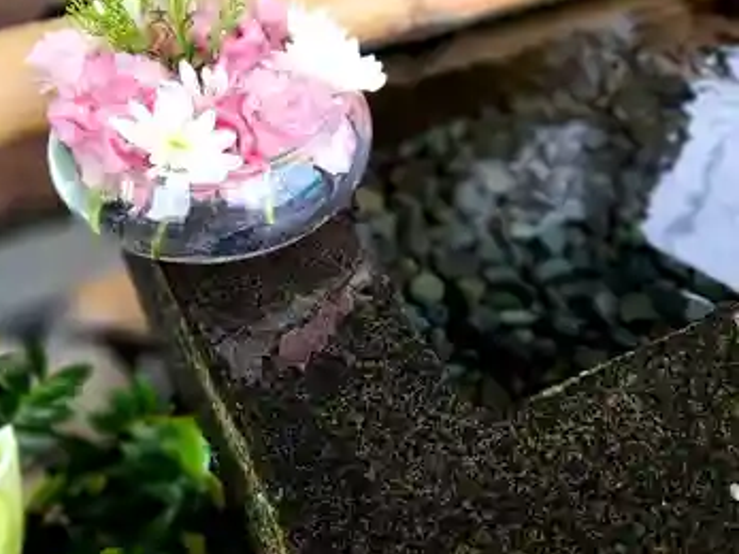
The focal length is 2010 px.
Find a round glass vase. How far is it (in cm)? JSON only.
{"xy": [239, 201], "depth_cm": 98.0}
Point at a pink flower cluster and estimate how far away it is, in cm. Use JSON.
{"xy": [231, 94], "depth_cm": 94.7}
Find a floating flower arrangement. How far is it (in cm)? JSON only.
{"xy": [196, 94], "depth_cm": 94.2}
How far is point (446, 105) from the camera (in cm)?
119.1
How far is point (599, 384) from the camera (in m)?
0.95
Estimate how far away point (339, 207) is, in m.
1.03
